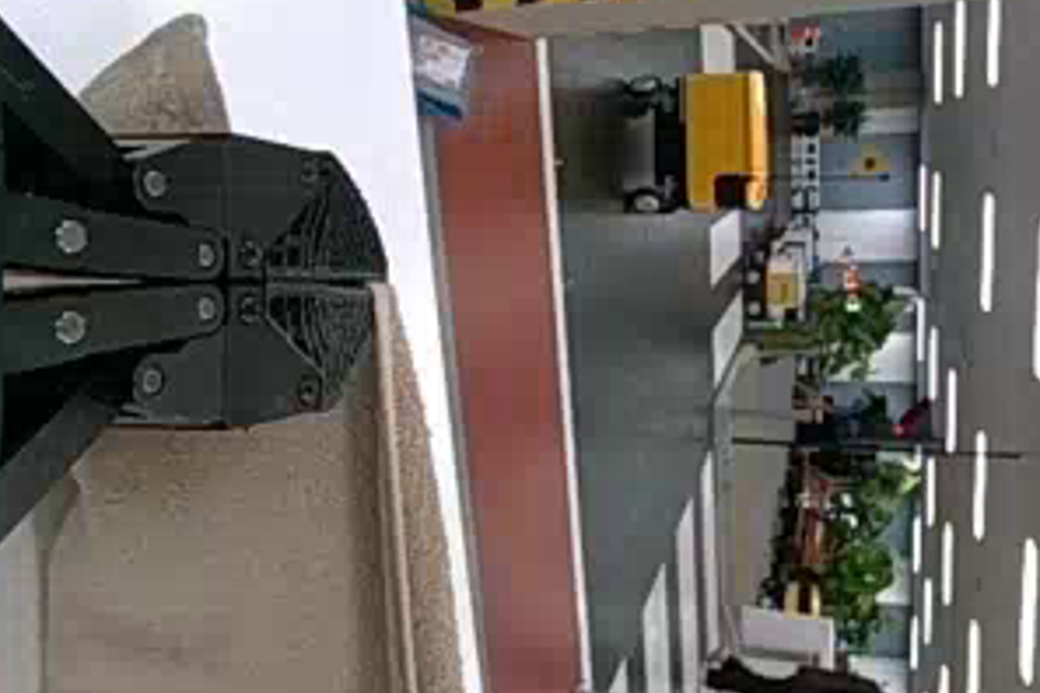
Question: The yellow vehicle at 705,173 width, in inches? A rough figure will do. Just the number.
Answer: 25

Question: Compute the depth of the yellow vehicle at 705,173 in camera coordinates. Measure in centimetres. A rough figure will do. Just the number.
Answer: 401

